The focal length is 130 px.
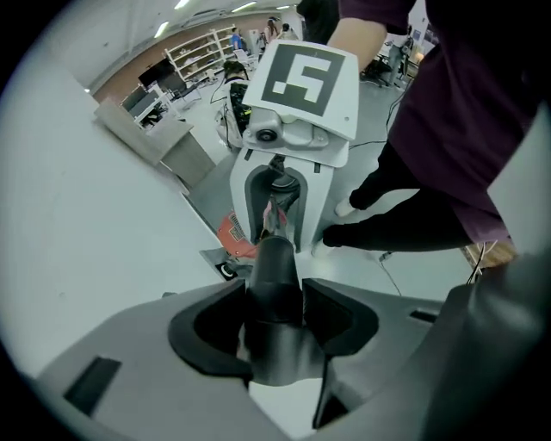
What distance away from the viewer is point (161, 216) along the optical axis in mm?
467

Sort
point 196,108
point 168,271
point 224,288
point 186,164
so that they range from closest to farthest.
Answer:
1. point 224,288
2. point 168,271
3. point 186,164
4. point 196,108

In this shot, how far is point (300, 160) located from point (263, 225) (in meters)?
0.092

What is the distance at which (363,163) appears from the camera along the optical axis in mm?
1221

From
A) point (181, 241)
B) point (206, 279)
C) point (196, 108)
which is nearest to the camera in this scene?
point (206, 279)

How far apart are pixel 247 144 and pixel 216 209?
1117 millimetres

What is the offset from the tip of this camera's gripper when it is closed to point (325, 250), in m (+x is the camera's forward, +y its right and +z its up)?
(0.786, 0.361, -0.167)

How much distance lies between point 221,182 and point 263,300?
1.326 meters

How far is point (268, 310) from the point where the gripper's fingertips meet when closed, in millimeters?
41

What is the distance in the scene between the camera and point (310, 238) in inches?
5.32

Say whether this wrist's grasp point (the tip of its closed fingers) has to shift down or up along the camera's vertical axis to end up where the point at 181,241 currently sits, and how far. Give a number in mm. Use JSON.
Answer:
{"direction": "down", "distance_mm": 36}

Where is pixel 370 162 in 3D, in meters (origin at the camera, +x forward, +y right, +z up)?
(1.218, 1.092, 0.660)

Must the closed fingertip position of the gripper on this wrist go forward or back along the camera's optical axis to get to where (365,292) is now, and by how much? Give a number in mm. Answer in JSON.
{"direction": "back", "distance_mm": 58}

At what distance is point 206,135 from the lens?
1834 millimetres

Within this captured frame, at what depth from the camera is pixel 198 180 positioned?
124.3 cm

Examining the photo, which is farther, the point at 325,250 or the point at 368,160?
the point at 368,160

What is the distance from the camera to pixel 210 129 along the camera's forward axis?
1.883 metres

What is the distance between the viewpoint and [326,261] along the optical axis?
0.994 m

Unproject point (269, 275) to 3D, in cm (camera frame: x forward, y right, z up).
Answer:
(8.9, -0.4, -4.0)

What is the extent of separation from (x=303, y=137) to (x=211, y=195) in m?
1.259

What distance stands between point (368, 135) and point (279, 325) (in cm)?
211.9

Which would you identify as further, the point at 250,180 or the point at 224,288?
the point at 250,180

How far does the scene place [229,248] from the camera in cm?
51.3

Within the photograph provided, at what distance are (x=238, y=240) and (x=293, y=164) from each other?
44.6cm

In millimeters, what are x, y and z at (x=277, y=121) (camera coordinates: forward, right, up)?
(94, 2, 82)

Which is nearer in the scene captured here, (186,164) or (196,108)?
(186,164)

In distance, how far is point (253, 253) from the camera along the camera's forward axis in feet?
1.671
